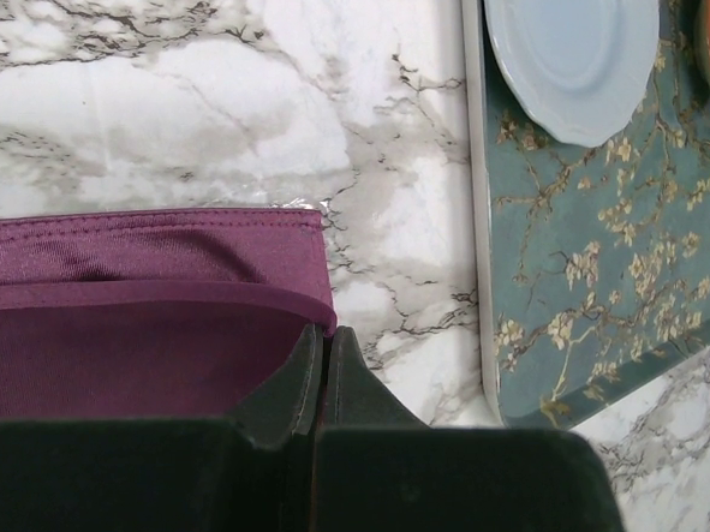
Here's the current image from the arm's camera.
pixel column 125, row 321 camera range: 16.0 cm
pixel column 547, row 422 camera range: 28.3 cm
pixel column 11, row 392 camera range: 14.5 cm
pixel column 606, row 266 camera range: 31.7 cm
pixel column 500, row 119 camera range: 24.9 cm
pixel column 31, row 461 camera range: 3.1 cm
